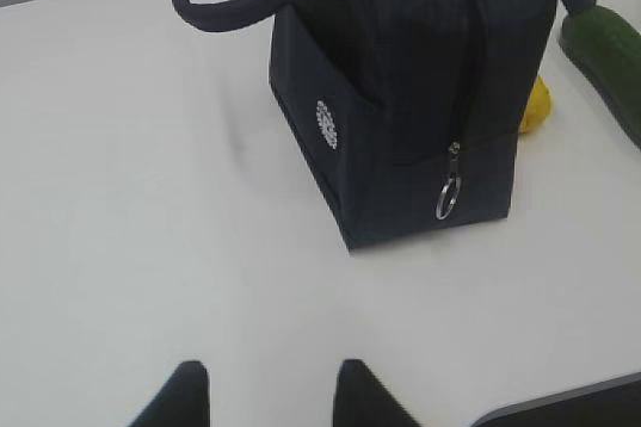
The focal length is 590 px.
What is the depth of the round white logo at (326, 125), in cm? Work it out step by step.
Real size ~ 3.4 cm
Edge pixels: (320, 100), (333, 148)
Apparent size = sqrt((333 - 320)**2 + (148 - 100)**2) = 50 px
Distance = focal length * real size / apparent size = 590 * 3.4 / 50 = 40.1 cm
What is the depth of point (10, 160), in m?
0.522
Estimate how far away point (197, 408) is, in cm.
10.0
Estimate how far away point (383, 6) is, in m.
0.295
